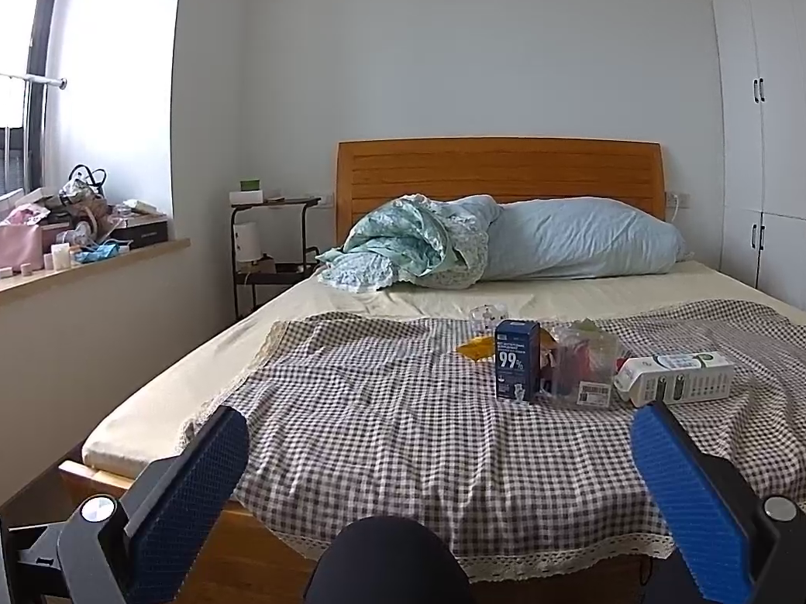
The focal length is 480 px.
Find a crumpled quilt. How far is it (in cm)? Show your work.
Location: (406, 244)
Opposite edges: (342, 245), (488, 239)
Apparent size = sqrt((488 - 342)^2 + (245 - 239)^2) = 146 px
Physical size ≈ 53.9 cm
Distance from the camera = focal length * physical size / apparent size = 480 * 53.9 / 146 = 177.2 cm
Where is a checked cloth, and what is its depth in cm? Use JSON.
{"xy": [414, 437], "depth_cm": 65.8}
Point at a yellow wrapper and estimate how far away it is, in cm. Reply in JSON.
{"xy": [476, 350], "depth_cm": 93.6}
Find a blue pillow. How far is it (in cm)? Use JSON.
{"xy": [584, 238], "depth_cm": 177.5}
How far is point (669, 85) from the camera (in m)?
2.320
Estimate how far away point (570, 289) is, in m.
1.613
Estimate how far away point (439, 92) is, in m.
2.411
